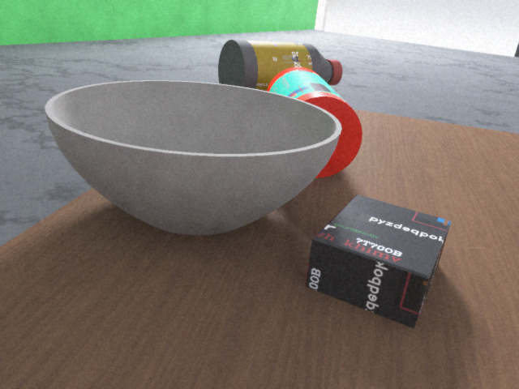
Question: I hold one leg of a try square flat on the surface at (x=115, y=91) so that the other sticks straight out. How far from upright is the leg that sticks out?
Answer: 82 degrees.

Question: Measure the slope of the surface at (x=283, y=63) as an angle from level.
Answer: 64 degrees.

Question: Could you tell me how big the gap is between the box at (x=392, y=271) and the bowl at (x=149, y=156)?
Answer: 19 millimeters.

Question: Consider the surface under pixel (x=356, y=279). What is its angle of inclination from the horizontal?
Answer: 90 degrees.

